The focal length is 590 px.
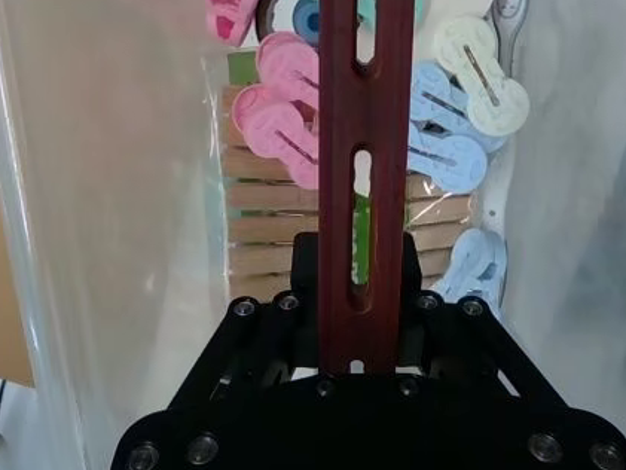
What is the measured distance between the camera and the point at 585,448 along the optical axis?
114 millimetres

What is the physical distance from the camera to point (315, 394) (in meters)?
0.125

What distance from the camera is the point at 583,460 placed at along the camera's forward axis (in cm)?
11.2

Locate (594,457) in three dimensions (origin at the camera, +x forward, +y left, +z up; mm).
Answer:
(112, -53, -42)

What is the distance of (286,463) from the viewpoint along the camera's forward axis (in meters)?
0.112

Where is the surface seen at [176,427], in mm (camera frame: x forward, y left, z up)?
(118, 27, -38)

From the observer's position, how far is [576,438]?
0.116 metres

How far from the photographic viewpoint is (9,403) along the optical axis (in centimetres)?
72.2

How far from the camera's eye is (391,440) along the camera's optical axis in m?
0.115

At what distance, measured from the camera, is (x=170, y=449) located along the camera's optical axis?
4.51 inches

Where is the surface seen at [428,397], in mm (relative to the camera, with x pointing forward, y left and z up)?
(124, -24, -34)

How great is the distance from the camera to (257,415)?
12.1 centimetres
